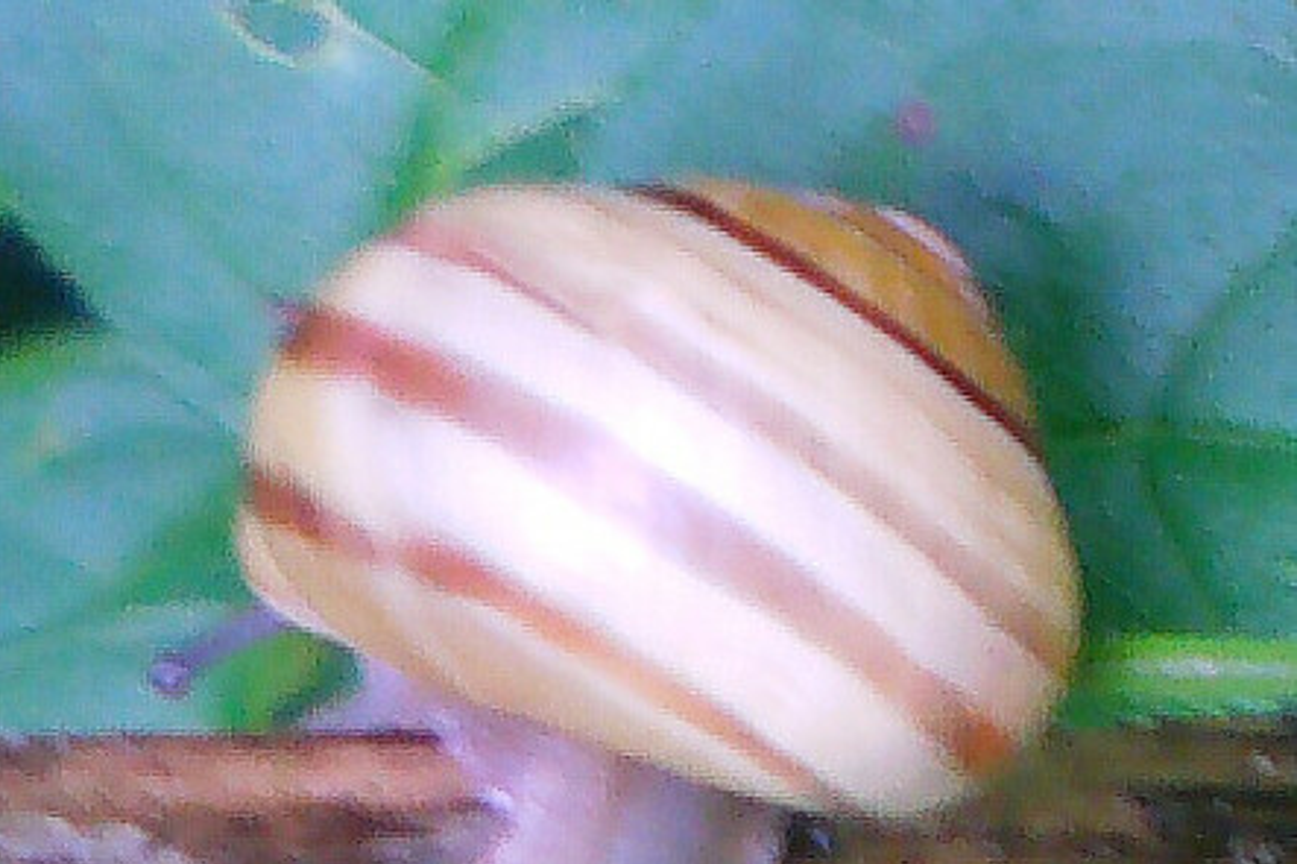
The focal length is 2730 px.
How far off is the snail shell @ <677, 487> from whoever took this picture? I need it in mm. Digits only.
64
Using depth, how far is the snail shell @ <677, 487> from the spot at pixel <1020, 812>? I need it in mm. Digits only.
13
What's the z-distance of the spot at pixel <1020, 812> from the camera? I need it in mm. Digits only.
69
